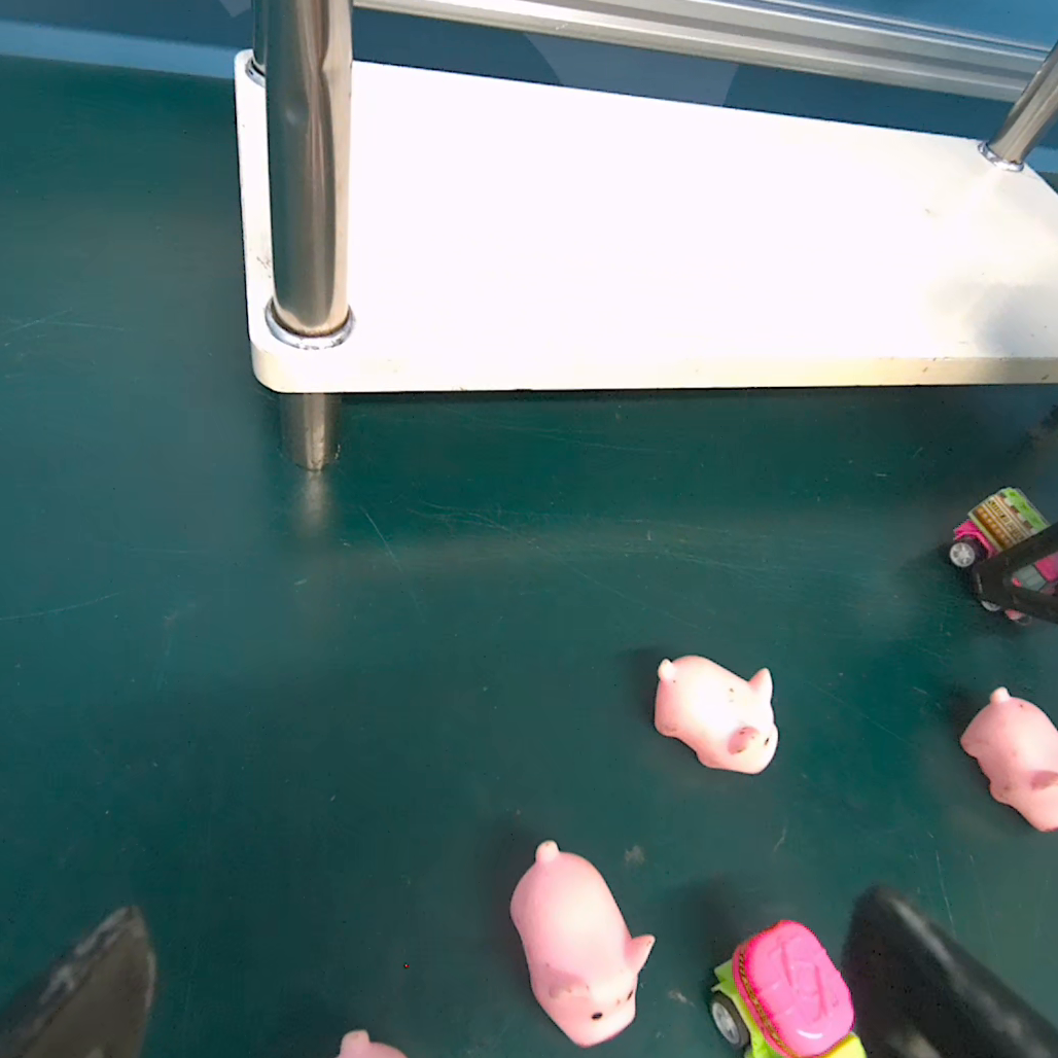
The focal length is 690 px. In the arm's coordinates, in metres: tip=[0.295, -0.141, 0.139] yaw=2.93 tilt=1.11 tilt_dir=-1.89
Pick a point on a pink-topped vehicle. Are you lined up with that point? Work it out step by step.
Pink-topped vehicle: pixel (794, 994)
Where the gripper would land, going straight down: (385, 1013)
Offset right in the image ≈ 0.109 m
Offset up in the image ≈ 0.003 m
Image right, in the arm's axes = (cos(yaw), sin(yaw)) = (cos(2.93), sin(2.93)) = (-0.978, 0.210)
Image up, in the arm's axes = (-sin(yaw), cos(yaw)) = (-0.210, -0.978)
Move = offset right · image right + offset up · image up = 0.109 · (-0.978, 0.210) + 0.003 · (-0.210, -0.978) = (-0.107, 0.020) m
Goal = tip + move = (0.295, -0.141) + (-0.107, 0.020) = (0.188, -0.121) m
Length of the move = √((-0.107)² + 0.020²) = 0.109 m
Lined up (within 0.02 m)? 0.109 ≥ 0.02, so no
